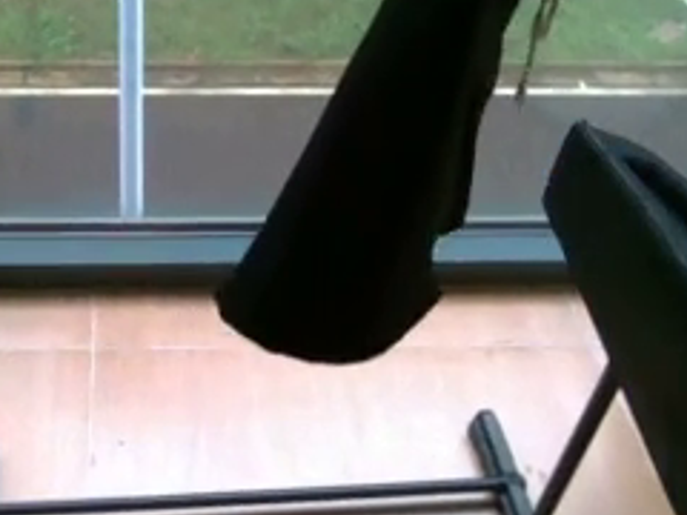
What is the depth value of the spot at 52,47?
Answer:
1.4 m
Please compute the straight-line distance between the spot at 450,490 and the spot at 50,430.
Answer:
0.6 m
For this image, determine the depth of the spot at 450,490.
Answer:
1.4 m
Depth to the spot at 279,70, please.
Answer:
1.5 m
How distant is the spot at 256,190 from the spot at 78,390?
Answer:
0.5 m
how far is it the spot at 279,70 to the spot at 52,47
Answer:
0.4 m
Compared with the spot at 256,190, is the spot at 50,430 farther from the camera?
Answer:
no
